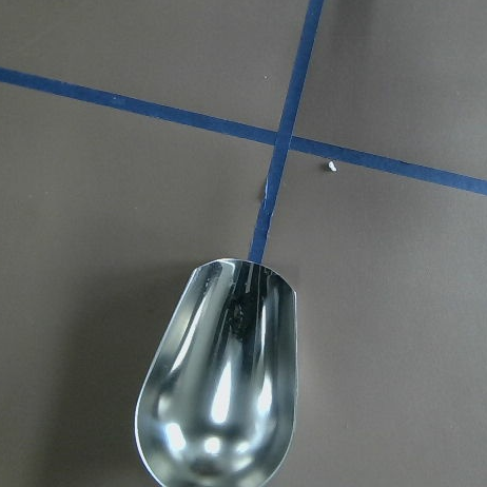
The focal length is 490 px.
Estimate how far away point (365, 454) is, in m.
0.34
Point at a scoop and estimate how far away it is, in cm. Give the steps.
Position in the image: (219, 391)
Edge pixels: (148, 373), (296, 373)
Apparent size = 296 − 148 = 148 px
Physical size ≈ 9.5 cm
Depth = focal length × physical size ÷ apparent size = 490 × 9.5 ÷ 148 = 31.5 cm
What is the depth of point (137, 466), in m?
0.33
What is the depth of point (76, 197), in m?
0.34
